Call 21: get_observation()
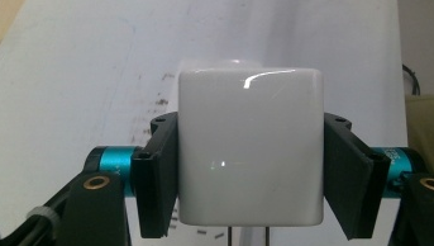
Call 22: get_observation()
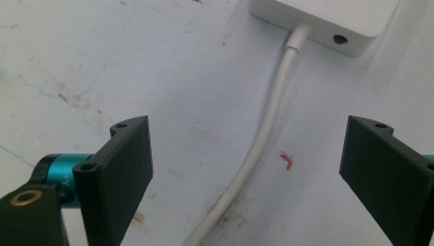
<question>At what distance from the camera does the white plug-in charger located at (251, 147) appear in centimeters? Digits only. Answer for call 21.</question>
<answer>8</answer>
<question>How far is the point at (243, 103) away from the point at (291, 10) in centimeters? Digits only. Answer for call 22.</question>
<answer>7</answer>
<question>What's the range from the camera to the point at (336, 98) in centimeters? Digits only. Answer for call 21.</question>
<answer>26</answer>
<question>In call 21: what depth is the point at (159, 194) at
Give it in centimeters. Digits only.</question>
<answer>7</answer>
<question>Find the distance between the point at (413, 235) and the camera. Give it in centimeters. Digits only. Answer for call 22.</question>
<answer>7</answer>
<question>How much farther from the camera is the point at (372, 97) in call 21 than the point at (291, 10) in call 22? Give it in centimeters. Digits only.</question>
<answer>9</answer>
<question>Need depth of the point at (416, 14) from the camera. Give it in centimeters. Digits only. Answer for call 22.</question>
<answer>18</answer>
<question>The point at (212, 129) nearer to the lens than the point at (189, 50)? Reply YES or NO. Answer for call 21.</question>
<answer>YES</answer>
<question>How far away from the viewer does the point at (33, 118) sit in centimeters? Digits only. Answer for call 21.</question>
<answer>32</answer>
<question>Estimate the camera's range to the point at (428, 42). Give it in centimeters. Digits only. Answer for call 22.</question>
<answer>18</answer>
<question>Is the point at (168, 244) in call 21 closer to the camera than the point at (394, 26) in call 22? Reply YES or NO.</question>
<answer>NO</answer>
